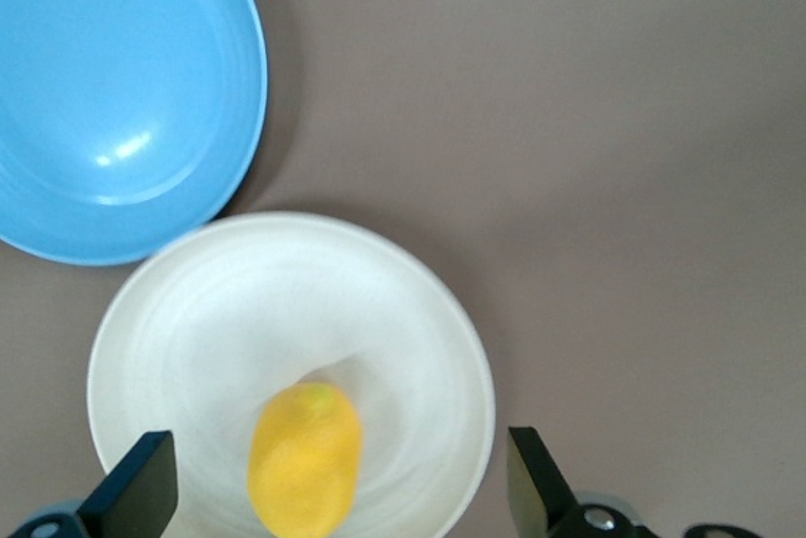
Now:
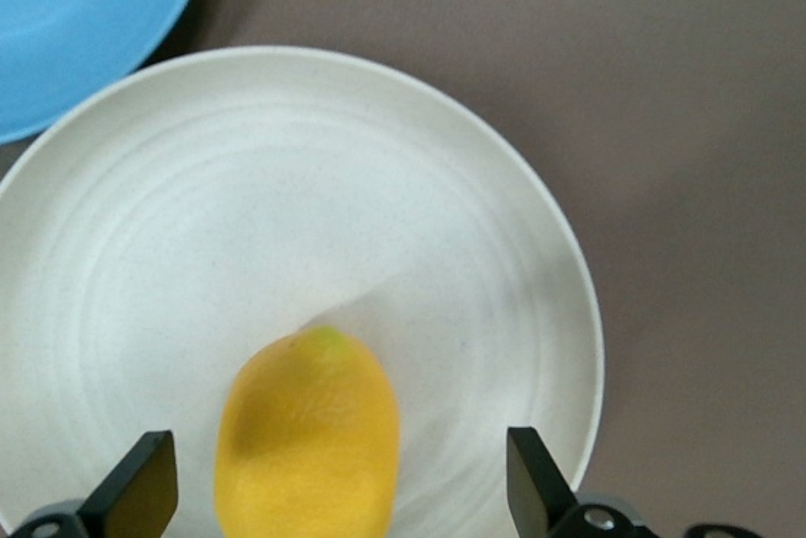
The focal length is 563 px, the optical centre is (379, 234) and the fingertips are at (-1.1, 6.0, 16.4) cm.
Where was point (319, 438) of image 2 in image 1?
[309, 454]
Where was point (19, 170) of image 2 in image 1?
[132, 285]
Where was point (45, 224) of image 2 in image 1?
[145, 309]
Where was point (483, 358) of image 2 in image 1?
[422, 401]
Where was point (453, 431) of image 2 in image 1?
[402, 446]
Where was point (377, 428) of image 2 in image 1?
[345, 449]
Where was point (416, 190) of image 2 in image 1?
[381, 295]
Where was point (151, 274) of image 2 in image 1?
[209, 337]
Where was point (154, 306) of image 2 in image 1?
[210, 357]
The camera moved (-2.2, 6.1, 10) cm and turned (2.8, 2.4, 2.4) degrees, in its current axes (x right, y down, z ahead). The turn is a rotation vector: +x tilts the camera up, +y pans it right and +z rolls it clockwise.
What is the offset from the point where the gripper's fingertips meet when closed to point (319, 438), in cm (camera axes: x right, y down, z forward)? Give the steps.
Same point in image 1: (309, 454)
Lens distortion: small
With the camera's turn undone = (309, 454) rotated by (-2.8, -2.4, -2.4) degrees = (293, 491)
Disparity in y = 491 − 438 = 53 px
Pixels from centre = 491 − 234 = 257 px
Depth = (focal length × move down − pixels from centre × move ahead) ÷ disparity = (563 × 6.1 − 257 × 10) ÷ 53 = (3434.3 − 2570) ÷ 53 = 864.3 ÷ 53 = 16.3 cm
Right of the camera = (x − centre x) × depth ÷ focal length = (319 − 379) × 16.3 ÷ 563 = -1.7 cm
Down from the camera = (y − centre y) × depth ÷ focal length = (438 − 234) × 16.3 ÷ 563 = 5.9 cm
Offset = (right, down, depth) − fingertips = (-1.7, 5.9, 16.3) − (-1.1, 6.0, 16.4) = (-0.6, -0.1, -0.1) cm
If I closed now, would that point be between the fingertips? yes
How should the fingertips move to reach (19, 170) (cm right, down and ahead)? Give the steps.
Same point in image 1: (132, 285)
Lens distortion: small
With the camera's turn undone = (132, 285) rotated by (-2.8, -2.4, -2.4) degrees = (105, 325)
Disparity in y = 325 − 170 = 155 px
Pixels from centre = 325 − 234 = 91 px
Depth = (focal length × move down − pixels from centre × move ahead) ÷ disparity = (563 × 6.1 − 91 × 10) ÷ 155 = (3434.3 − 910) ÷ 155 = 2524.3 ÷ 155 = 16.3 cm
Right of the camera = (x − centre x) × depth ÷ focal length = (19 − 379) × 16.3 ÷ 563 = -10.4 cm
Down from the camera = (y − centre y) × depth ÷ focal length = (170 − 234) × 16.3 ÷ 563 = -1.9 cm
Offset = (right, down, depth) − fingertips = (-10.4, -1.9, 16.3) − (-1.1, 6.0, 16.4) = (-9.3, -7.9, -0.1) cm
If I closed now, would that point be between the fingertips? no
